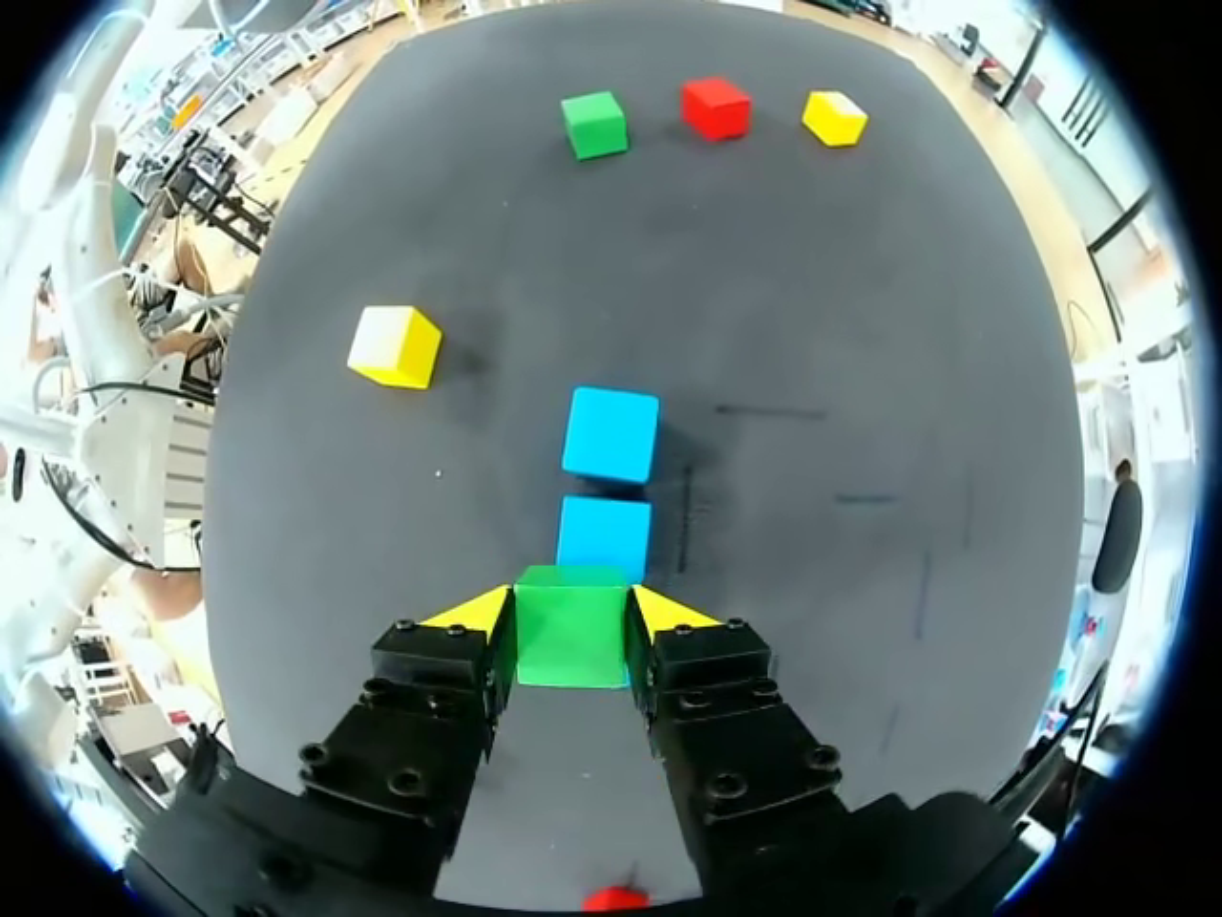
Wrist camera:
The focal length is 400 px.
With only leftward moves allowed in the camera's view, which of the green cube at pixel [596, 123] or the yellow cube at pixel [396, 342] should be moved to close the gap between them?
the green cube
If this picture were rotated 180 degrees, would the blue cube at pixel [613, 425] end up to the left or right of the yellow cube at pixel [396, 342]?
left
Treating the image as a 2D array with row 0 at the bottom, is the green cube at pixel [596, 123] in a higher-numbered row than the blue cube at pixel [613, 425]?
yes
Once the picture is rotated 180 degrees, which would have the larger top-origin y pixel value, the green cube at pixel [596, 123] or the yellow cube at pixel [396, 342]?
the green cube
